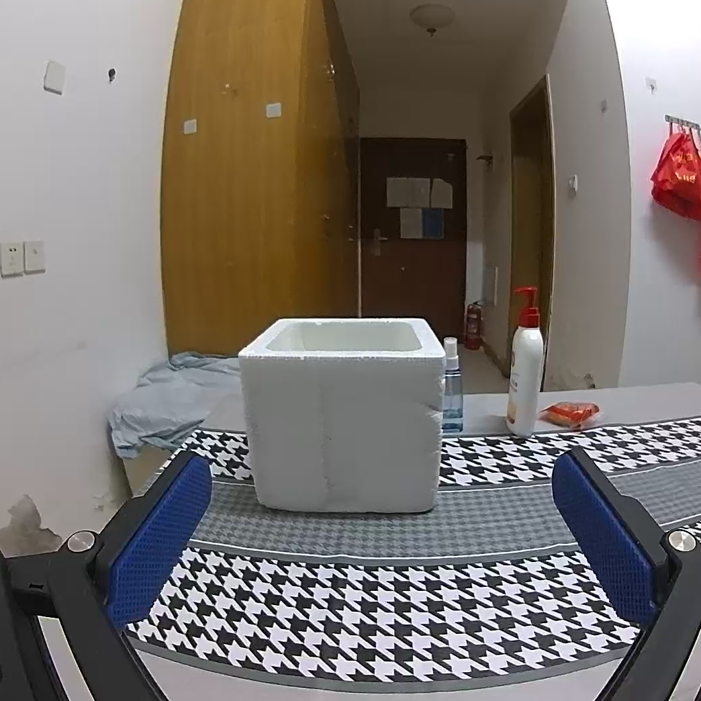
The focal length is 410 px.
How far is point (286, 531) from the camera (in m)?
0.345
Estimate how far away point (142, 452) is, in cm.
111.4
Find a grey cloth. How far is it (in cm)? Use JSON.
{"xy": [162, 402], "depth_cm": 123.0}
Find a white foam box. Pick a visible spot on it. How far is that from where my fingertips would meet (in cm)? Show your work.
Where the fingertips would meet: at (379, 440), depth ≈ 13.1 cm
White foam box: at (345, 416), depth ≈ 35.1 cm
Forward = object depth - fingertip depth = 35.1 - 13.1 = 22.0 cm
Right of the fingertips ≈ -3.0 cm
Down from the fingertips ≈ 3.7 cm
Distance = sqrt(forward^2 + right^2 + down^2) = sqrt(22.0^2 + (-3.0)^2 + 3.7^2) = 22.5 cm
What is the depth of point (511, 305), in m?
3.015
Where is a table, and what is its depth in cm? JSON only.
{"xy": [378, 604], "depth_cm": 26.0}
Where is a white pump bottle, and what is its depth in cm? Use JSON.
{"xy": [525, 376], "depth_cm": 51.2}
